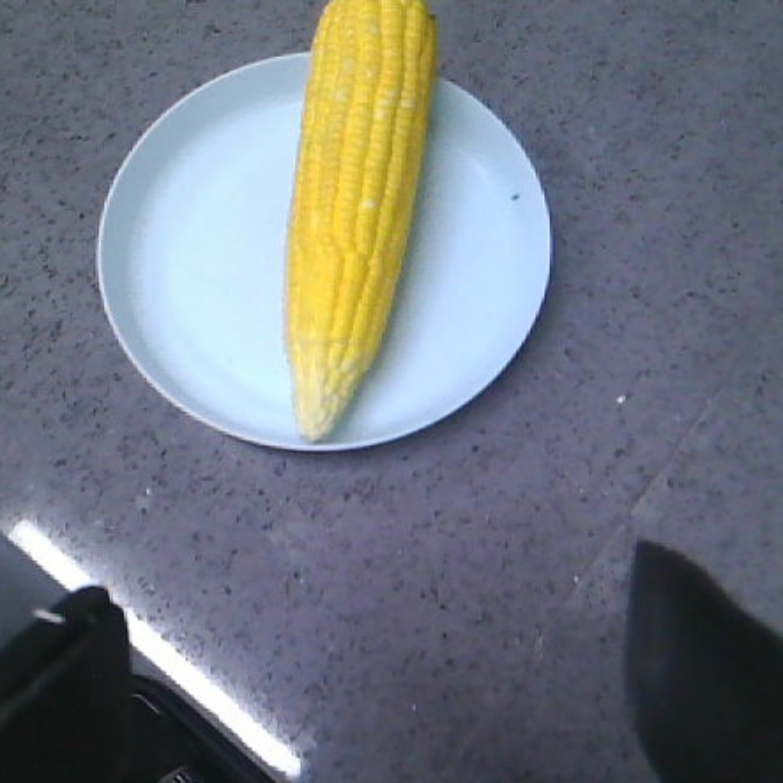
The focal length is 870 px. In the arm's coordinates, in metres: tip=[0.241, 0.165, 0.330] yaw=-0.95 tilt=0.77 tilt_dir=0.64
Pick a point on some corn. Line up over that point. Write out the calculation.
Corn: at (375, 45)
Where the gripper would land: (402, 732)
Error right in the picture ≈ -0.004 m
Error up in the picture ≈ 0.247 m
Picture right, in the arm's axes = (cos(yaw), sin(yaw)) = (cos(-0.95), sin(-0.95)) = (0.582, -0.813)
Picture up, in the arm's axes = (-sin(yaw), cos(yaw)) = (0.813, 0.582)
Move = error right × picture right + error up × picture up = -0.004 × (0.582, -0.813) + 0.247 × (0.813, 0.582) = (0.198, 0.147) m
Target = tip + move = (0.241, 0.165) + (0.198, 0.147) = (0.439, 0.312) m
Length of the move = √(0.198² + 0.147²) = 0.247 m
Lined up already (within 0.02 m)? 0.247 ≥ 0.02, so no
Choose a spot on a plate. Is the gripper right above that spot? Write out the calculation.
Plate: at (193, 216)
Where the gripper would land: (402, 732)
Error right in the picture ≈ -0.086 m
Error up in the picture ≈ 0.213 m
Picture right, in the arm's axes = (cos(yaw), sin(yaw)) = (cos(-0.95), sin(-0.95)) = (0.582, -0.813)
Picture up, in the arm's axes = (-sin(yaw), cos(yaw)) = (0.813, 0.582)
Move = error right × picture right + error up × picture up = -0.086 × (0.582, -0.813) + 0.213 × (0.813, 0.582) = (0.123, 0.194) m
Target = tip + move = (0.241, 0.165) + (0.123, 0.194) = (0.364, 0.359) m
Length of the move = √(0.123² + 0.194²) = 0.230 m
Lined up (within 0.02 m)? 0.230 ≥ 0.02, so no
